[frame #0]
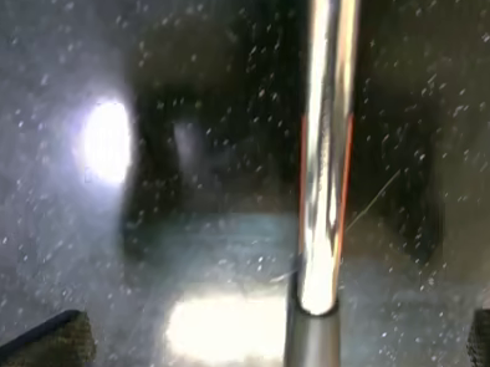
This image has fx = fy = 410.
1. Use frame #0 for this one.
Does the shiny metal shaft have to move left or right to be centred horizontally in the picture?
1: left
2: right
1
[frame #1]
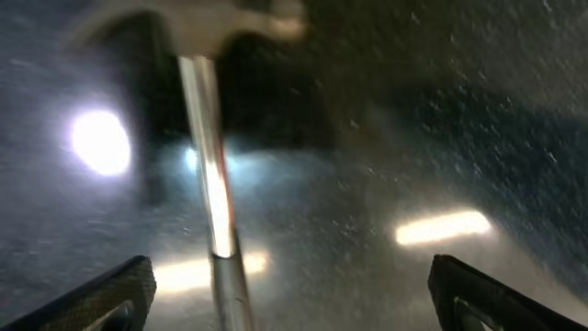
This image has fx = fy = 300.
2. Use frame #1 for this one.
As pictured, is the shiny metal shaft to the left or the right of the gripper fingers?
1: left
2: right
1
